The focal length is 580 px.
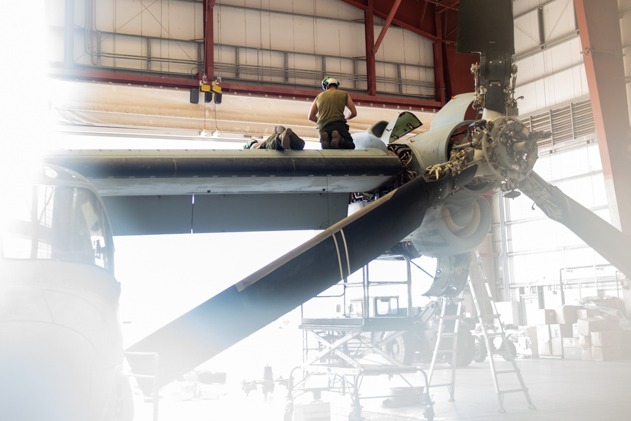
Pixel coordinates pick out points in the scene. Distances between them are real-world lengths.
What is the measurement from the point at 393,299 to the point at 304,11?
1325 centimetres

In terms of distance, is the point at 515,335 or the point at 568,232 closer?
the point at 515,335

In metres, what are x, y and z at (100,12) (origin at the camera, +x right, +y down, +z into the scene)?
(-7.83, -7.22, 21.16)

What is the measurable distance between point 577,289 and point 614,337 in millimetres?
7606

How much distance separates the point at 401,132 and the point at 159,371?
4.45 meters

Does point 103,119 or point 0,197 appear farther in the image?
point 103,119

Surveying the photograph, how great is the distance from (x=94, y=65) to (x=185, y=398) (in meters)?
13.9

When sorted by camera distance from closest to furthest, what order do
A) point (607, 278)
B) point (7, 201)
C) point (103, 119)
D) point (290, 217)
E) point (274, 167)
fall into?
point (7, 201) < point (274, 167) < point (290, 217) < point (103, 119) < point (607, 278)

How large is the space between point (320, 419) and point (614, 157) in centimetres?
1065

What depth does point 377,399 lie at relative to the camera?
37.6ft

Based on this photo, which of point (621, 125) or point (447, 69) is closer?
point (621, 125)

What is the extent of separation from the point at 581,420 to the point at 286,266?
5638 mm

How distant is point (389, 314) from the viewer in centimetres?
1727

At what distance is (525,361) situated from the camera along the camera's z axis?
19.2m

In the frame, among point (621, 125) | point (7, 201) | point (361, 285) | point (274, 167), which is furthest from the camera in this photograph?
point (621, 125)

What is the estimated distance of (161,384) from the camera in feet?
13.2

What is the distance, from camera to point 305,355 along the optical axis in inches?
458

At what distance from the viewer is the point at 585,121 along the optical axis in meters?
25.4

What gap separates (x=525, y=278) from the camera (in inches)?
1119

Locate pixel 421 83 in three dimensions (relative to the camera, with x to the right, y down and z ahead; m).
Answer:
(4.86, -5.83, 26.69)

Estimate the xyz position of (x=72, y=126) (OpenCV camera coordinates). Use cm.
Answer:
(-781, -269, 1862)

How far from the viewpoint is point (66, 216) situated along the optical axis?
3.80m

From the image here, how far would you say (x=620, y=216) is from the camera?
14102mm
